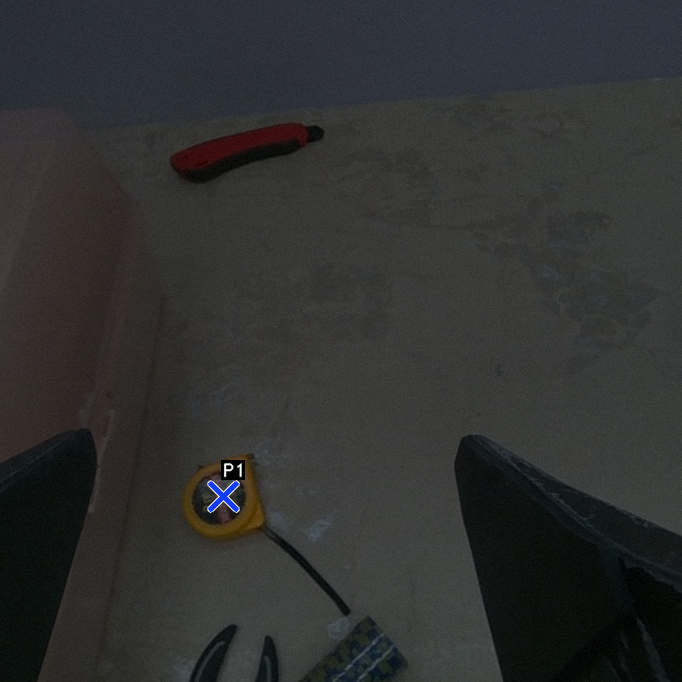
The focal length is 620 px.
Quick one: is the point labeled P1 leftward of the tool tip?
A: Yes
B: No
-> A
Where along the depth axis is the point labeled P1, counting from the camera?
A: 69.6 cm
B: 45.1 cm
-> B
